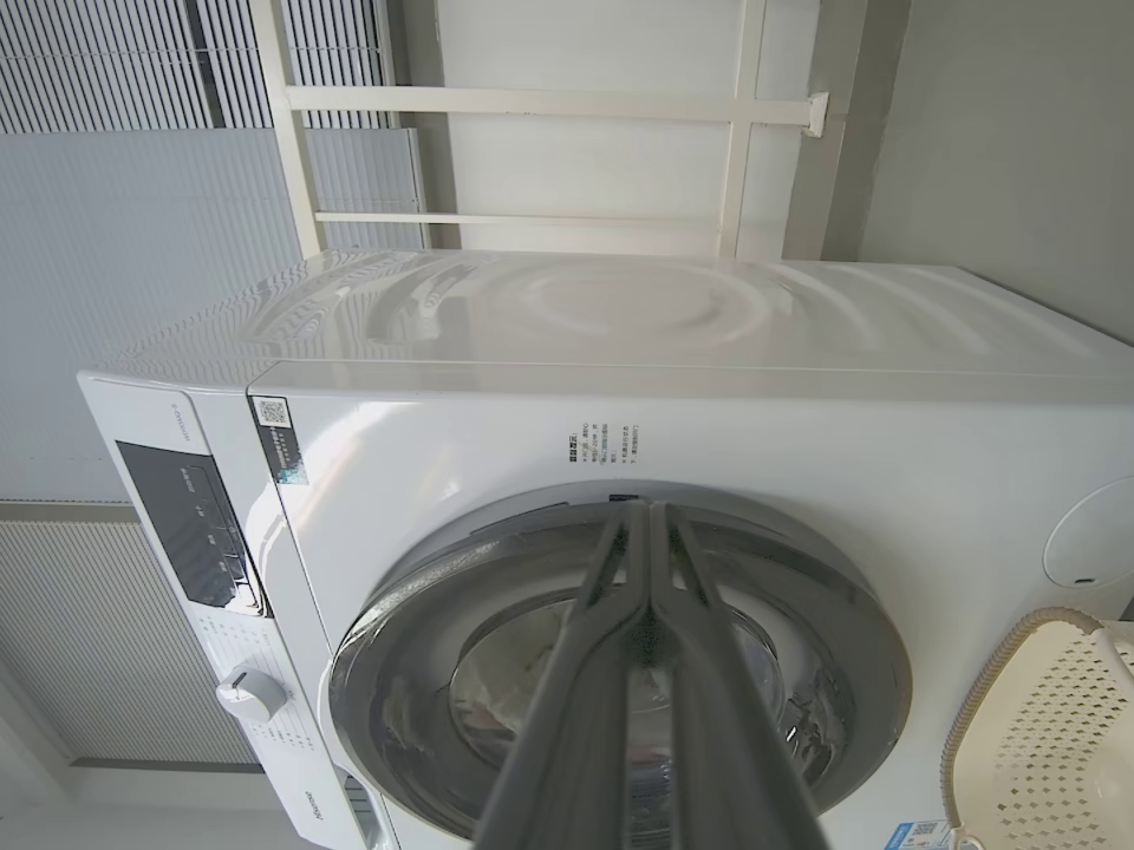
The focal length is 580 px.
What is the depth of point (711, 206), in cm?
105.1
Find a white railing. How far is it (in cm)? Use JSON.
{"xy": [740, 110], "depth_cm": 95.2}
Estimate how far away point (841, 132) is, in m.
0.910
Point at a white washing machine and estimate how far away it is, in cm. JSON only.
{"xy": [388, 429], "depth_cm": 32.5}
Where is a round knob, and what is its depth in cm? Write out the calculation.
Pixel: (251, 694)
Edge pixels: (228, 675), (273, 715)
Span in pixels = √((273 - 228)² + (715 - 675)²) = 60 px
Actual span ≈ 4.5 cm
Distance = focal length · actual span / span in pixels = 580 · 4.5 / 60 = 43.5 cm
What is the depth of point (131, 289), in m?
1.115
